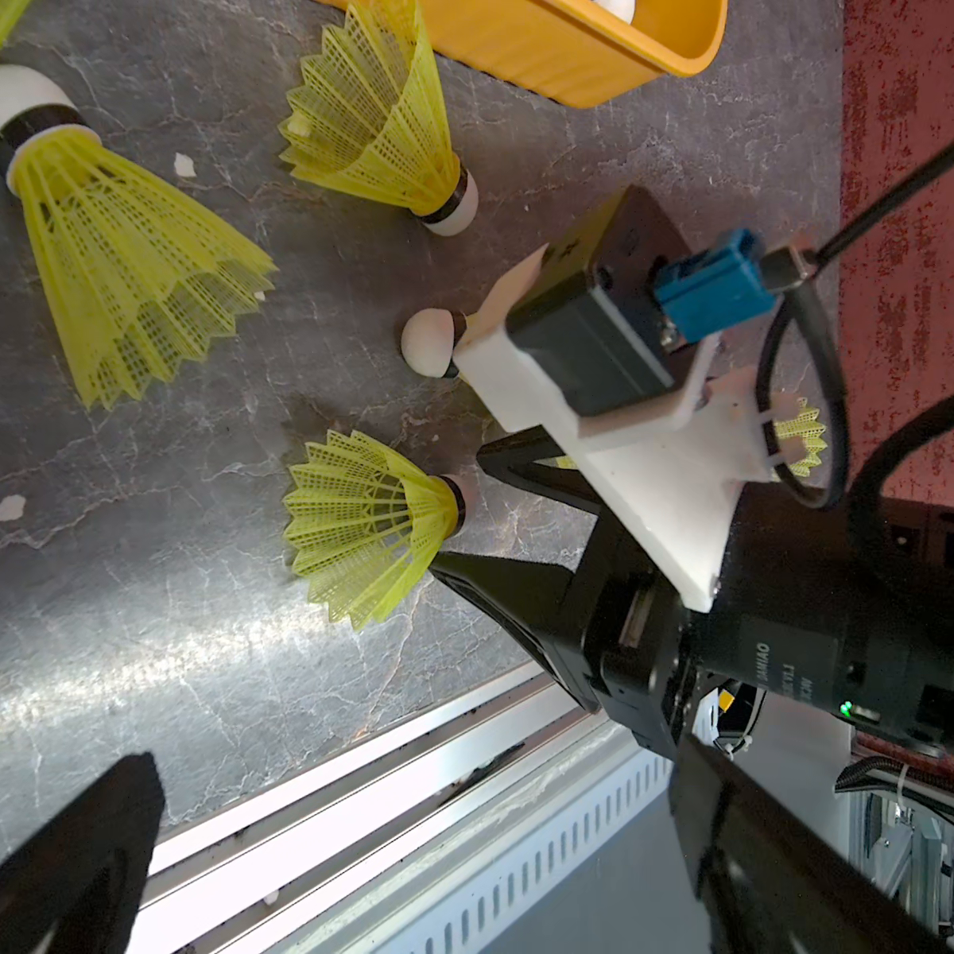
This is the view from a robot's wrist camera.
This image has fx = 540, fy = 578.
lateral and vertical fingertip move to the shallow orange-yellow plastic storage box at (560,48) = Right by 6.0 centimetres, then up by 13.6 centimetres.
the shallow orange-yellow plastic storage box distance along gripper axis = 21.3 centimetres.
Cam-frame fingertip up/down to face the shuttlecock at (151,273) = Up.
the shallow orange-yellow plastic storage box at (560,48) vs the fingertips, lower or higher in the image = Higher.
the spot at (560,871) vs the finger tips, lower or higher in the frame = Lower.
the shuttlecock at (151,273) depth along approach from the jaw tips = 7.0 centimetres.
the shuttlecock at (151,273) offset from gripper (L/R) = Left by 6.2 centimetres.
